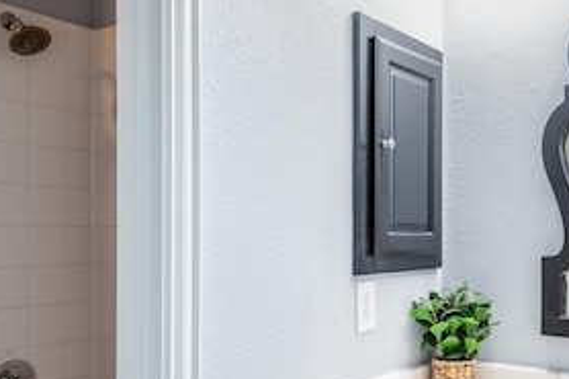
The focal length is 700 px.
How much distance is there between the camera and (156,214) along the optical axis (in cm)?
127

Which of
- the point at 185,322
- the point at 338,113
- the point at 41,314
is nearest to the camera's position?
the point at 185,322

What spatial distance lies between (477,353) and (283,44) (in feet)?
3.29

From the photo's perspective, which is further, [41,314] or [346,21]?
[41,314]

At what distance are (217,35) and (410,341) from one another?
0.95m

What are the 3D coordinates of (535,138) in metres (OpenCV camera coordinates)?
(0.68, -0.14, 1.84)

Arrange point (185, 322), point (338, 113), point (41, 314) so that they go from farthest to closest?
point (41, 314)
point (338, 113)
point (185, 322)

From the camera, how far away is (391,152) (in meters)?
1.73

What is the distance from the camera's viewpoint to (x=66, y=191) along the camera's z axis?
3022 mm

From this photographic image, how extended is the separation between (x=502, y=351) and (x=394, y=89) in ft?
2.55

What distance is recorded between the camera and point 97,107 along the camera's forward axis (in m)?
3.11

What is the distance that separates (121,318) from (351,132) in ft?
2.20

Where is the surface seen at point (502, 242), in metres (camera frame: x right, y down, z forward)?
(0.60, 0.15, 1.88)

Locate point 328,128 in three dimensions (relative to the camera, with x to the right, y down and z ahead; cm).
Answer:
(10, -13, 159)

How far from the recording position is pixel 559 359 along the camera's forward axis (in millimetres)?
1748

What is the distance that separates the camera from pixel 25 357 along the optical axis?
2.83m

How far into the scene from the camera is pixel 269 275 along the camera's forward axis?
1408 millimetres

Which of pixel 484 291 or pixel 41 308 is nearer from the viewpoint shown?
pixel 484 291

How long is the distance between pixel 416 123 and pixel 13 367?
6.02ft

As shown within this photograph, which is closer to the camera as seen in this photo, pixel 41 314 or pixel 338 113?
pixel 338 113

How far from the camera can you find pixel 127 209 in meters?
1.31

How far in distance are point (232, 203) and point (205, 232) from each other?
0.29ft

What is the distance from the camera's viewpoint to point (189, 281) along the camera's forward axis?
1.24 m
